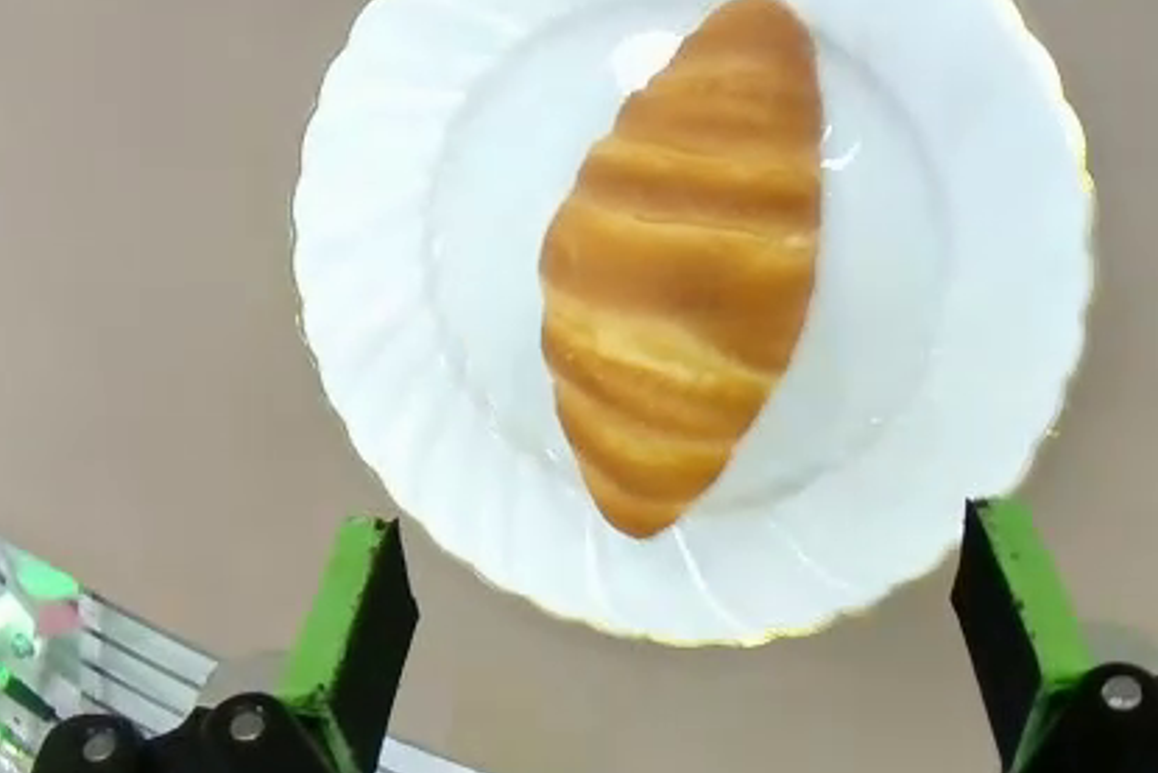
How long is the bread from one end to the other, in m? Answer: Approx. 0.12 metres.
From the camera, how far is the bread, in m? Answer: Approx. 0.24 metres.
Hey, how wide's the bread, in m? Answer: Approx. 0.07 metres.
